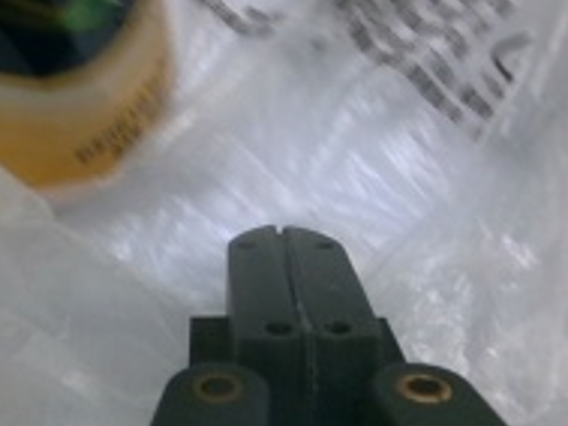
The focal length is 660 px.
I want to know how far the spot at pixel <428, 388> is from the camera. Give it in centimetres. Roughly is fine.
7 centimeters
please estimate depth for the spot at pixel <256, 307>
Give it in centimetres. Roughly is fine.
8 centimeters
Let me know whether the spot at pixel <344, 223> is farther from the camera than 28 centimeters.
No
Which is farther out, the spot at pixel <274, 25> or the spot at pixel <356, 418>?
The spot at pixel <274, 25>
In this picture, how far from the camera is the spot at pixel <455, 124> in centimetres? Roughly is fine.
15 centimeters
If I drew a straight line from the spot at pixel <256, 307> to the spot at pixel <455, 124>, how long would it be in centimetres? Roughly is fine.
8 centimeters
How far is it from the spot at pixel <274, 25> over to the spot at pixel <356, 418> in centimetres? Roughly is fine.
10 centimeters
How far does the spot at pixel <344, 301> lie from the point of view of this shot in centimetres? Roughly is fine.
9 centimeters
